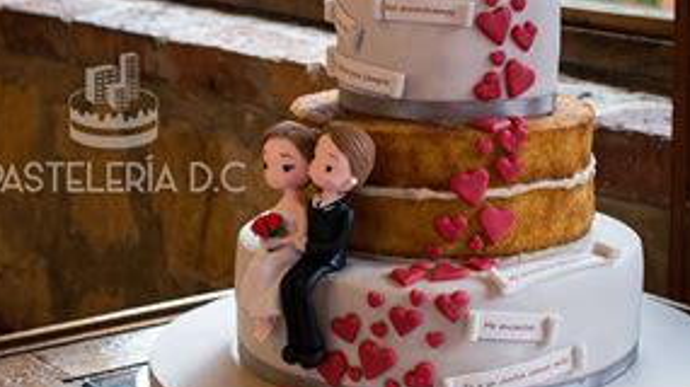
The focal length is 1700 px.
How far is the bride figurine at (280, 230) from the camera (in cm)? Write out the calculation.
Edge pixels: (298, 122), (254, 336)
Actual span ≈ 16.9 cm
Span in pixels = √((298 − 254)² + (336 − 122)²) = 218 px
Depth = focal length × actual span / span in pixels = 1700 × 16.9 / 218 = 131.8 cm
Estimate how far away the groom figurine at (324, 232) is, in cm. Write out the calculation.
Edge pixels: (352, 123), (290, 364)
Actual span ≈ 18.8 cm
Span in pixels = √((352 − 290)² + (364 − 123)²) = 249 px
Depth = focal length × actual span / span in pixels = 1700 × 18.8 / 249 = 128.4 cm
